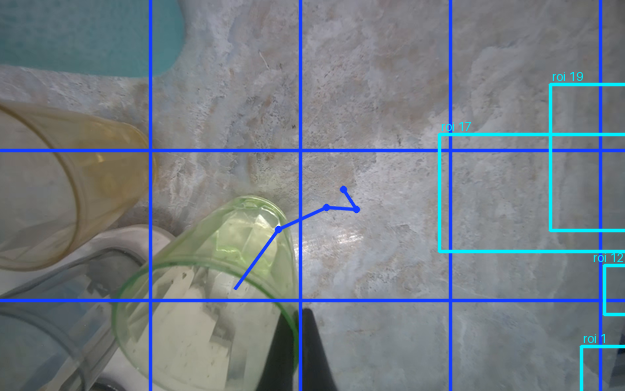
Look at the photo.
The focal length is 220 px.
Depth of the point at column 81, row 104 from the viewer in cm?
15.0 centimetres
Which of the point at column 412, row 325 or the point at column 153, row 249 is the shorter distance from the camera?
the point at column 153, row 249
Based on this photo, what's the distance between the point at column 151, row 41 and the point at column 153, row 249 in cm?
14.3 centimetres
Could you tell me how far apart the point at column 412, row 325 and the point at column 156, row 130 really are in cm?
27.3 centimetres
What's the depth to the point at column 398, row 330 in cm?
22.1 centimetres
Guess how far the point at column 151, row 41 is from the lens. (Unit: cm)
11.4 centimetres
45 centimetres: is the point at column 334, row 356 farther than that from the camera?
no
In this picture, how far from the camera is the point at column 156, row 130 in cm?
15.8 centimetres
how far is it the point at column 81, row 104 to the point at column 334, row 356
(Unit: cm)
29.4 centimetres
